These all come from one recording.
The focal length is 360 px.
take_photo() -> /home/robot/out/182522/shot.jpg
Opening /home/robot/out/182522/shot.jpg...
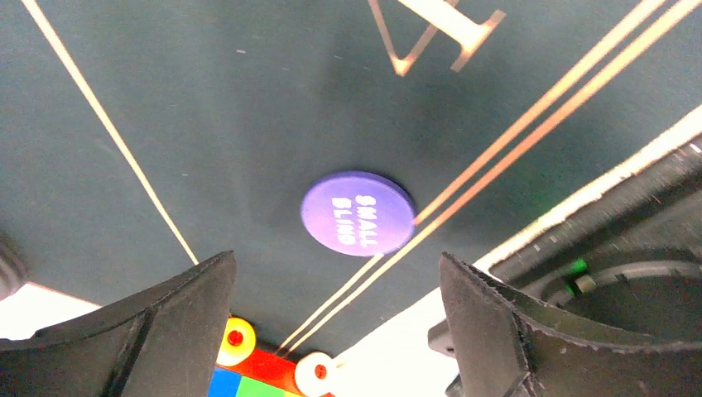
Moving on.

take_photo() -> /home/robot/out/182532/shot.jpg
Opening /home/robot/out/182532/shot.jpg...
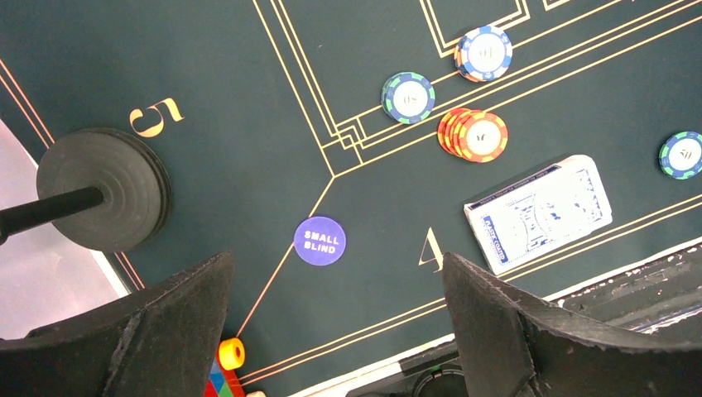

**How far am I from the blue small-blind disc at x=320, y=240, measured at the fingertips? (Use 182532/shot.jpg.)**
18.0 cm

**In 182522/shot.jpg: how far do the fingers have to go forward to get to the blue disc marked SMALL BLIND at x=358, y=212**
1.4 cm

